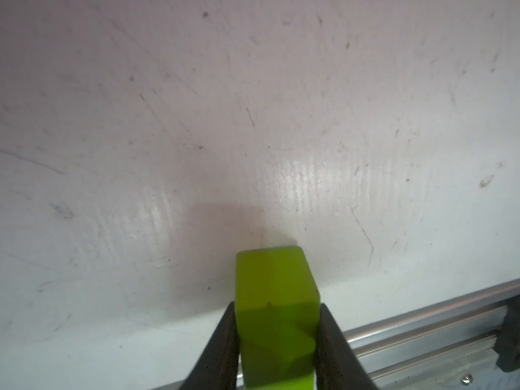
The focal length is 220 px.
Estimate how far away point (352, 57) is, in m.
0.078
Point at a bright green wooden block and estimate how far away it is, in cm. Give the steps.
Position in the image: (276, 302)
Edges: (236, 318), (318, 318)
Apparent span = 318 - 236 = 82 px
Real span ≈ 3.0 cm
Depth = focal length × real span / apparent span = 220 × 3.0 / 82 = 8.0 cm
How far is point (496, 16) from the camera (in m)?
0.083
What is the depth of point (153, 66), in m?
0.068
